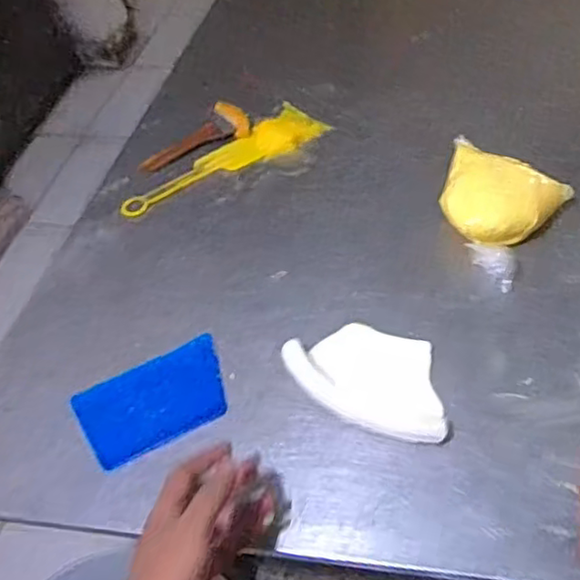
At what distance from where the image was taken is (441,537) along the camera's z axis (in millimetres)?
506

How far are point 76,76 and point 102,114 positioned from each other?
196 mm

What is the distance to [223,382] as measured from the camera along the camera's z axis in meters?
0.623

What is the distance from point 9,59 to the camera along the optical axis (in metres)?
2.095

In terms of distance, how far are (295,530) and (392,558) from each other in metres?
0.080

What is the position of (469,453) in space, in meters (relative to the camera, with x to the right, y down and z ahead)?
(0.155, 0.139, 0.534)

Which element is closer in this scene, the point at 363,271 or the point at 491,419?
the point at 491,419

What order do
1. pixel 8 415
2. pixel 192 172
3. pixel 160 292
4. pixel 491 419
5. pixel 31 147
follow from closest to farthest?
pixel 491 419
pixel 8 415
pixel 160 292
pixel 192 172
pixel 31 147

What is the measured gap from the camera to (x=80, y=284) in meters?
0.715

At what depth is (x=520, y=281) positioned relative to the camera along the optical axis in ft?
1.999

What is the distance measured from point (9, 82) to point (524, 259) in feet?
6.368

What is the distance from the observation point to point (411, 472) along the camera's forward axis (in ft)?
1.765

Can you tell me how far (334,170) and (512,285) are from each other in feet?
0.861

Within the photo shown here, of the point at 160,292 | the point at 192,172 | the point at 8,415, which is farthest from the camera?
the point at 192,172

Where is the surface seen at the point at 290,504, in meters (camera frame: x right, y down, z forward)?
(0.006, 0.174, 0.542)

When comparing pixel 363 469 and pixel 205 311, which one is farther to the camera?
pixel 205 311

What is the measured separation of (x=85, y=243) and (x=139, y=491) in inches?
11.57

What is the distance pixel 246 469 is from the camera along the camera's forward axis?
0.525 m

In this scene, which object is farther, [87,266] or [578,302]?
[87,266]

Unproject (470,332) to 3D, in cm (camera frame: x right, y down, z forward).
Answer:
(17.4, 4.0, 59.0)

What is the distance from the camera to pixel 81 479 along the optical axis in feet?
1.934

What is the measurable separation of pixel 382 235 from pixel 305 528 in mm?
306

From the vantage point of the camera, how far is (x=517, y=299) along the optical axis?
1.964ft
